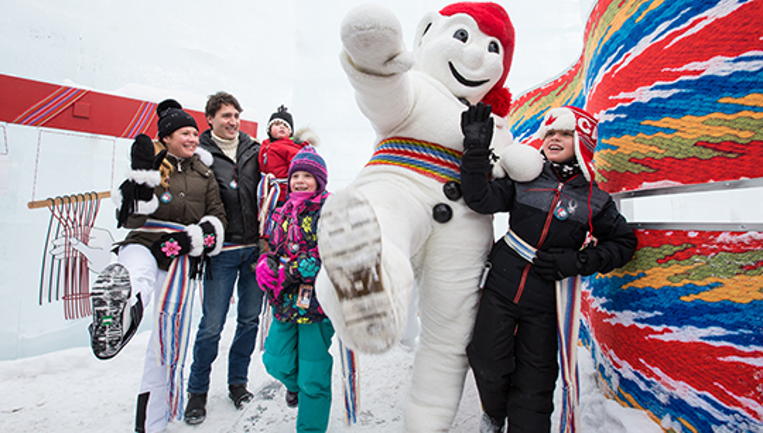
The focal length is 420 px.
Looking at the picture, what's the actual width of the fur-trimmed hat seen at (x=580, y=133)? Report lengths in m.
Approximately 0.195m
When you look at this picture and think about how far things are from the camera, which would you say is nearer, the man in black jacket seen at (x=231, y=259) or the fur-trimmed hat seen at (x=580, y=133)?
The fur-trimmed hat
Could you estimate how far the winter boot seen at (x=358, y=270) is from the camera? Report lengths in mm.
Approximately 915mm
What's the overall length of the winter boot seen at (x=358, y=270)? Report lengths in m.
Approximately 0.362m
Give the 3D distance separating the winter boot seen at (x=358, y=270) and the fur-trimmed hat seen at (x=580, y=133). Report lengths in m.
Approximately 0.965m
